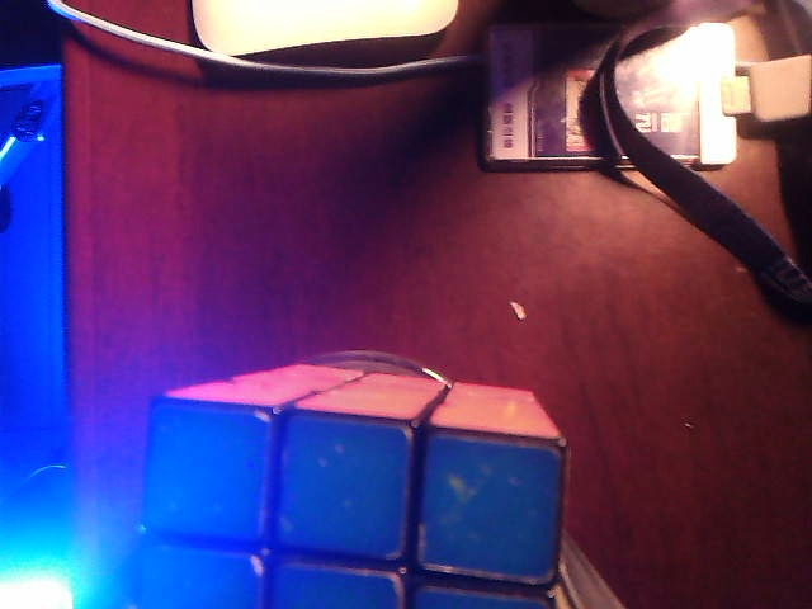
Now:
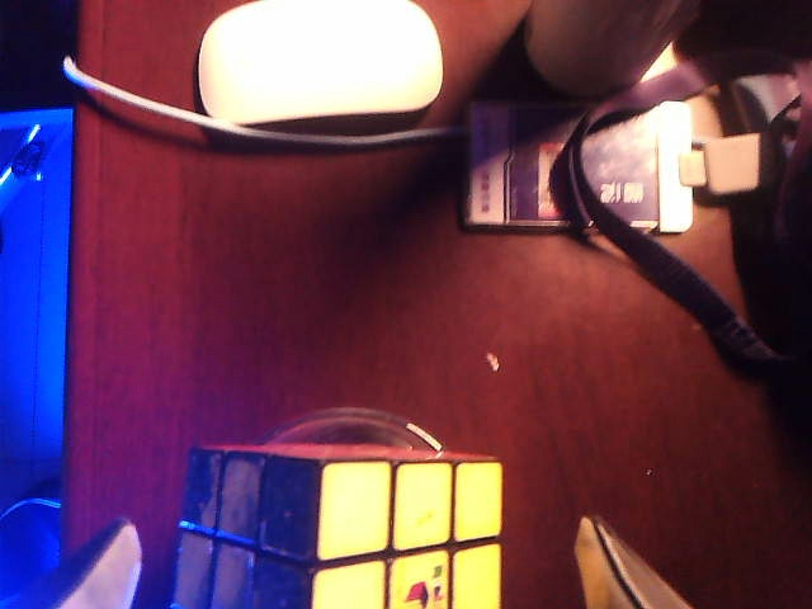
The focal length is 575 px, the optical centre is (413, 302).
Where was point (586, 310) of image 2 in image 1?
[619, 252]
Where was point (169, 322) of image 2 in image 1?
[170, 273]
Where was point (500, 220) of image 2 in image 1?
[524, 155]
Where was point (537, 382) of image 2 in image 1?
[566, 331]
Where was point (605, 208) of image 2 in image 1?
[641, 140]
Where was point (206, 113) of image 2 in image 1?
[201, 45]
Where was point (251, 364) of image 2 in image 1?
[259, 316]
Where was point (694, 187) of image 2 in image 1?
[738, 115]
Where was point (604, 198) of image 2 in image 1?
[639, 129]
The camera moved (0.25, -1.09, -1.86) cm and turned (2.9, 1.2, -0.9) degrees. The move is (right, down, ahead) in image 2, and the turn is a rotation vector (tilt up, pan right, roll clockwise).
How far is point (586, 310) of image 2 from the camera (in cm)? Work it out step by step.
In image 1: (619, 252)
Lens distortion: small
Corrected for the turn = (619, 252) rotated by (-2.9, -1.2, 0.9) degrees = (605, 285)
Shift in y = 285 - 310 = -25 px
Pixels from centre = 285 - 302 = -17 px
Depth = (focal length * move down - pixels from centre * move ahead) / shift = (575 * (-1.09) - (-17) * (-1.86)) / (-25) = (-626.75 - 31.62) / (-25) = -658.37 / (-25) = 26.3 cm
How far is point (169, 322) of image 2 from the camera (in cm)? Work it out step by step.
In image 1: (170, 273)
Lens distortion: small
Corrected for the turn = (170, 273) rotated by (-2.9, -1.2, 0.9) degrees = (156, 298)
Shift in y = 298 - 322 = -24 px
Pixels from centre = 298 - 302 = -4 px
Depth = (focal length * move down - pixels from centre * move ahead) / shift = (575 * (-1.09) - (-4) * (-1.86)) / (-24) = (-626.75 - 7.44) / (-24) = -634.19 / (-24) = 26.4 cm
